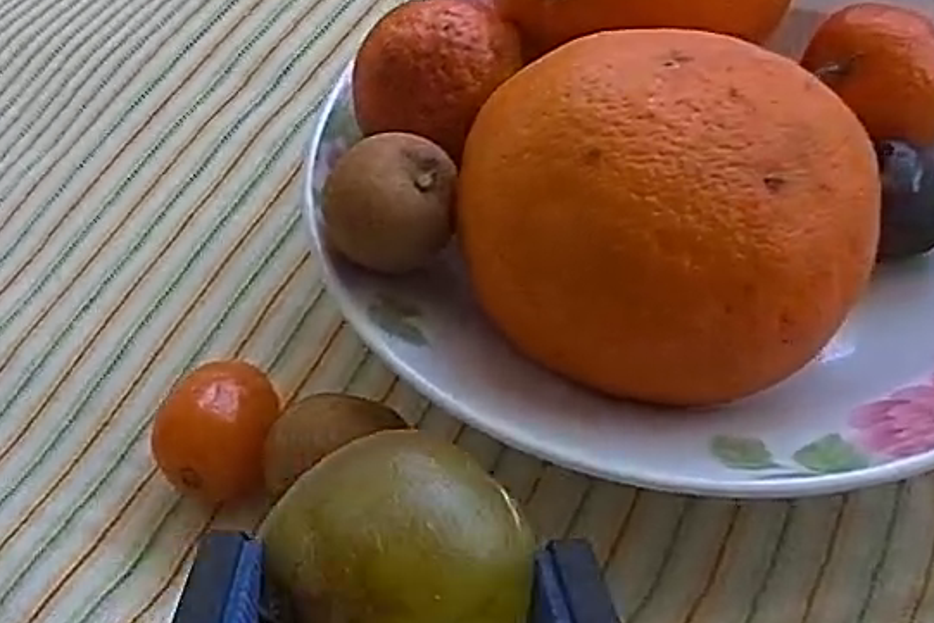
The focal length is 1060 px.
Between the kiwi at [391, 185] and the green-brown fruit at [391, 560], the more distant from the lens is the kiwi.
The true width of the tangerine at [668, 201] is 68 mm.
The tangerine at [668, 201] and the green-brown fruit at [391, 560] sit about 72 mm from each other.
